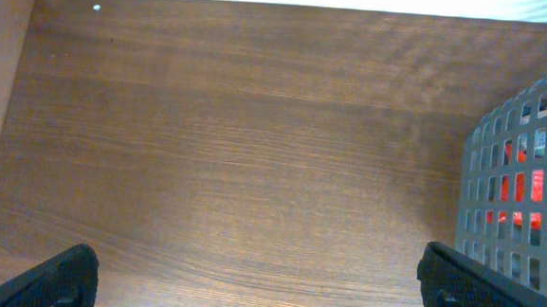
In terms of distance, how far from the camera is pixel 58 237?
440 mm

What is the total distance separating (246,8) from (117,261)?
1.375 ft

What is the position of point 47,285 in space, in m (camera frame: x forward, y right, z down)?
(0.069, -0.051, 0.030)

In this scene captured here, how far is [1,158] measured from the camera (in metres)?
0.464

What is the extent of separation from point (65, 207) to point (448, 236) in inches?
21.19

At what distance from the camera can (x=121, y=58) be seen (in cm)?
47.5

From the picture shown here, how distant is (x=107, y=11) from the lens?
1.603ft

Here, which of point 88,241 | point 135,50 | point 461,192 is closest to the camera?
point 461,192

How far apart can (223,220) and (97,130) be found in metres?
0.237

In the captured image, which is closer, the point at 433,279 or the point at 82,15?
the point at 433,279

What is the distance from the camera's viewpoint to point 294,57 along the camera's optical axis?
457 millimetres

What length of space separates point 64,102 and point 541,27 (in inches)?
28.18

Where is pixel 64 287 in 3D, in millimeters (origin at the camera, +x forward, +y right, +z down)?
(75, -51, 33)

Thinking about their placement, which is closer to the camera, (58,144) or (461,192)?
(461,192)

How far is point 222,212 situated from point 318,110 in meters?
0.198

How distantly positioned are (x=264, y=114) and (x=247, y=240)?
0.586 feet

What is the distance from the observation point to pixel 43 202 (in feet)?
1.473

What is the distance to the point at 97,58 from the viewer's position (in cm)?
47.8

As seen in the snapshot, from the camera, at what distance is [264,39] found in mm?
464

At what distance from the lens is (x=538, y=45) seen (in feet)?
1.430

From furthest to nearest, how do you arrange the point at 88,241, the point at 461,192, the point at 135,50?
1. the point at 135,50
2. the point at 88,241
3. the point at 461,192

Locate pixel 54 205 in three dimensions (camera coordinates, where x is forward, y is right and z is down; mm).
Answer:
(447, -323, 76)

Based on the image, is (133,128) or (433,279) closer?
(433,279)
